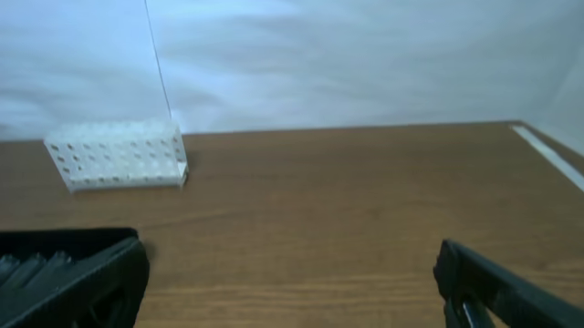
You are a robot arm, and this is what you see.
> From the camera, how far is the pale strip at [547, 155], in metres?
approximately 0.557 m
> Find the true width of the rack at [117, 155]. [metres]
approximately 0.103 m
